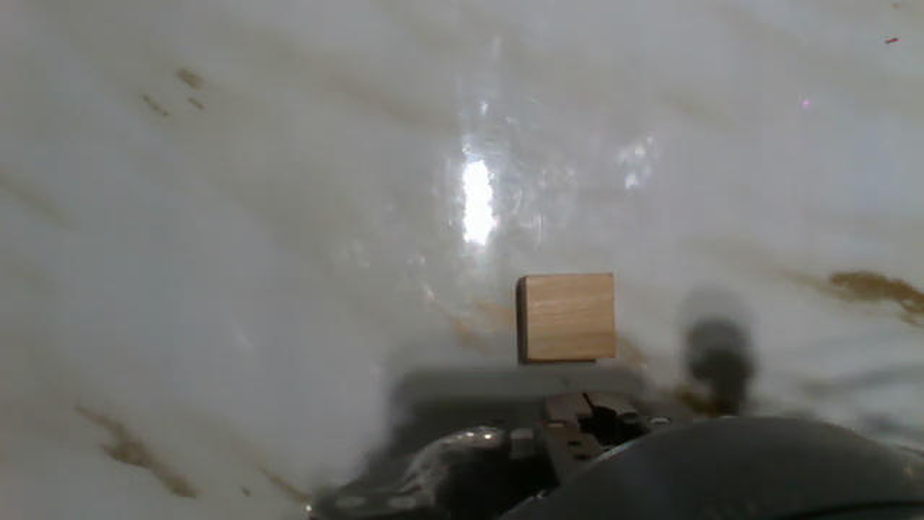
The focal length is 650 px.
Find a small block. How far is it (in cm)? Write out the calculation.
Position in the image: (566, 322)
Opposite edges: (564, 274), (567, 359)
Apparent size = sqrt((567 - 564)**2 + (359 - 274)**2) = 85 px
Actual size ~ 2.9 cm
Distance = focal length * actual size / apparent size = 650 * 2.9 / 85 = 22.2 cm
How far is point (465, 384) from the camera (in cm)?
24.9
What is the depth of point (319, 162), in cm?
25.2
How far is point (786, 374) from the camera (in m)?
0.25
